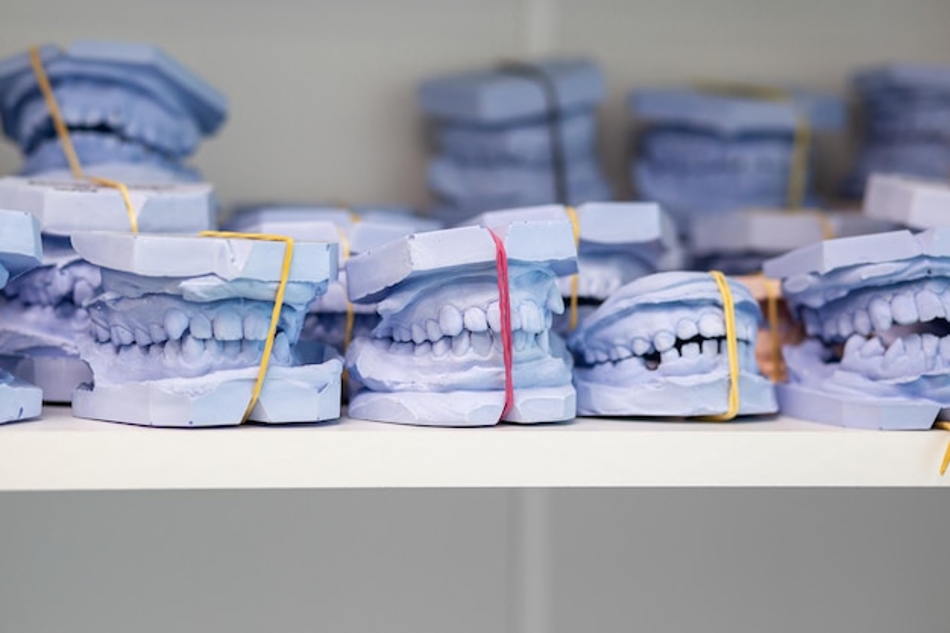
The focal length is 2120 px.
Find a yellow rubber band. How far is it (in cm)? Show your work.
Location: (275, 304)
Opposite edges: (249, 418), (263, 234)
Apparent size = √((263 - 249)² + (418 - 234)²) = 185 px
True size ≈ 4.6 cm
Depth = focal length · true size / apparent size = 2120 · 4.6 / 185 = 52.7 cm
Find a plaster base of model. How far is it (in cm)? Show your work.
Location: (219, 398)
Opposite edges: (73, 407), (337, 392)
Apparent size = √((337 - 73)² + (407 - 392)²) = 264 px
True size ≈ 6.7 cm
Depth = focal length · true size / apparent size = 2120 · 6.7 / 264 = 53.8 cm
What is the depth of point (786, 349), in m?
0.600
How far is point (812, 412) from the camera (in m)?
0.576
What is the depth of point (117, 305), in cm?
53.8
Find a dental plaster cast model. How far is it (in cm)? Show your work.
Location: (202, 330)
Opposite edges: (90, 318), (333, 351)
Apparent size = √((333 - 90)² + (351 - 318)²) = 245 px
True size ≈ 6.2 cm
Depth = focal length · true size / apparent size = 2120 · 6.2 / 245 = 53.6 cm
